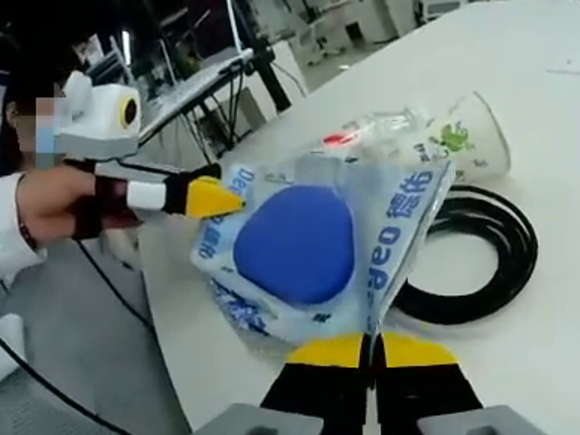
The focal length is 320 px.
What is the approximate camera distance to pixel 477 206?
20.2cm

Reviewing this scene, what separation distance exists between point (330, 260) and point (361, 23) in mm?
4520

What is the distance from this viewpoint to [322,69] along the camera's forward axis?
386.7cm

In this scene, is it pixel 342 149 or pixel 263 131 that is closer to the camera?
pixel 342 149

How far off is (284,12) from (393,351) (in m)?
5.787

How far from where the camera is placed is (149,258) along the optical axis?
0.446m

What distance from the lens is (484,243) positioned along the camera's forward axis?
19.0 centimetres

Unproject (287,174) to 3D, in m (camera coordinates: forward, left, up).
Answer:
(0.239, 0.003, 0.032)

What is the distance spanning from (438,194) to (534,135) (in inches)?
8.44

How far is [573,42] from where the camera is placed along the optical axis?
301mm

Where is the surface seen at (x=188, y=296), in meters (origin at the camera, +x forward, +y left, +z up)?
(0.327, 0.114, -0.086)

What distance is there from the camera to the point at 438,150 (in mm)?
212

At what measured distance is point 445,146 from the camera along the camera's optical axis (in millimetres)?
209

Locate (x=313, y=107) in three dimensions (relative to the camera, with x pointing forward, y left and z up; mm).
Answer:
(563, -40, 204)

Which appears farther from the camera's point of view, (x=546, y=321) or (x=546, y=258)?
(x=546, y=258)

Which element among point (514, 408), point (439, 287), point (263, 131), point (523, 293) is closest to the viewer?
point (514, 408)

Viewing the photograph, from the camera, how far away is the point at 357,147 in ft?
0.924

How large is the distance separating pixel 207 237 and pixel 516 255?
236 mm

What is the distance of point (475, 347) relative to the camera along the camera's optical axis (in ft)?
0.481

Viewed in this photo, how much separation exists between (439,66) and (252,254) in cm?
45.8

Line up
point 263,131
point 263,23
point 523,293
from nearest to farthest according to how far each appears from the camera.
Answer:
point 523,293 < point 263,131 < point 263,23

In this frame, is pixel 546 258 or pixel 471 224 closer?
pixel 546 258

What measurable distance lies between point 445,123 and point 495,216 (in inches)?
3.18
